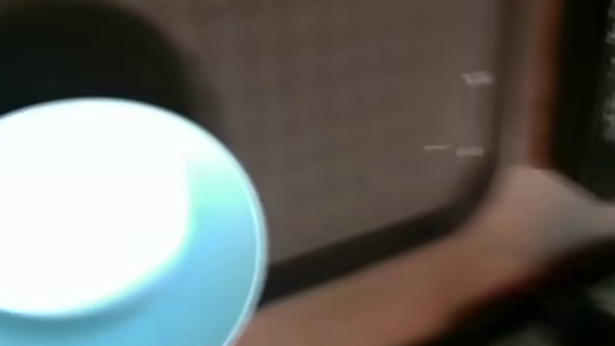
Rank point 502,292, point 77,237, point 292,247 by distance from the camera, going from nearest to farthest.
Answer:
point 77,237 → point 292,247 → point 502,292

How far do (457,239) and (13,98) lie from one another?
0.253 m

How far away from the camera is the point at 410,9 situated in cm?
26.6

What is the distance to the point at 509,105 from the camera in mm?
325

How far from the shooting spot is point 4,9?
0.179 meters

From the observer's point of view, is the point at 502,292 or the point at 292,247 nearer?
the point at 292,247

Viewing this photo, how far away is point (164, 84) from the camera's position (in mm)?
215

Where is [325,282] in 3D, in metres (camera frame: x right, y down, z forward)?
(0.009, 0.057, 0.294)

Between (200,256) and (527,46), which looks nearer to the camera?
(200,256)

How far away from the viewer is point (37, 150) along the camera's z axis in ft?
0.649

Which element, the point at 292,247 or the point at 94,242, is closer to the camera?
the point at 94,242

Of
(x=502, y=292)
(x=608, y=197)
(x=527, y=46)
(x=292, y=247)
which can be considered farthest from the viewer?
(x=502, y=292)

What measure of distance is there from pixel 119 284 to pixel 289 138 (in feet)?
0.315

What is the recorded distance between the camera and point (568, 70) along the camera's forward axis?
323 mm

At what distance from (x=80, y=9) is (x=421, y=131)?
175 millimetres

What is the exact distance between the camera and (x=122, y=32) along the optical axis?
7.90 inches

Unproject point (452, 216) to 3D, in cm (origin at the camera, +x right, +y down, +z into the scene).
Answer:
(8.3, 2.5, 32.7)

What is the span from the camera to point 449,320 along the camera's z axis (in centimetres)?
36.5

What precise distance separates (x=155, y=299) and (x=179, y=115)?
0.079 metres

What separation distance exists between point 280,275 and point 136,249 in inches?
2.97

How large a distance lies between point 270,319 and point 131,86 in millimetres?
137

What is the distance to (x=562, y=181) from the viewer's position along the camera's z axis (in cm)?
38.1

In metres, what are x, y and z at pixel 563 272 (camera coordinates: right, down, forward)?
(0.190, 0.074, 0.423)
